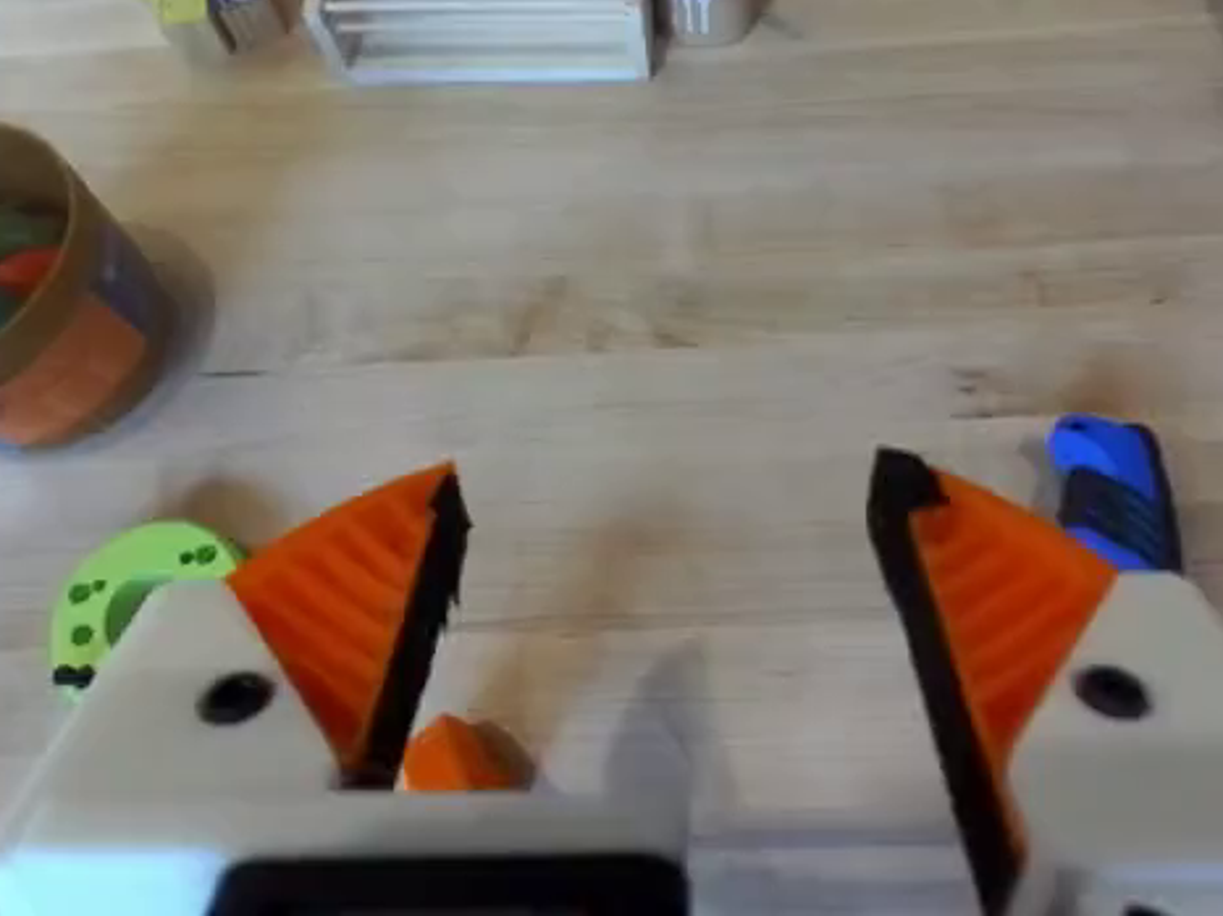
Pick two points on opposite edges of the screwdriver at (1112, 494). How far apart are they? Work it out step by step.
True size ~ 4.3 cm
Edges: (1060, 502), (1169, 487)
Size in pixels = sqrt((1169 - 1060)**2 + (502 - 487)**2) = 110 px
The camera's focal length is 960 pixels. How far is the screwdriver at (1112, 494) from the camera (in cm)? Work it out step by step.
Distance = focal length * true size / size in pixels = 960 * 4.3 / 110 = 37.5 cm
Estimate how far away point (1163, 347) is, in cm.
44.4
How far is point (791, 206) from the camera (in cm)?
48.2
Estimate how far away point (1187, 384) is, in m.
0.438
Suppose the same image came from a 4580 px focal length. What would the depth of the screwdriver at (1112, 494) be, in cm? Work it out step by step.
Distance = focal length * true size / size in pixels = 4580 * 4.3 / 110 = 179.0 cm
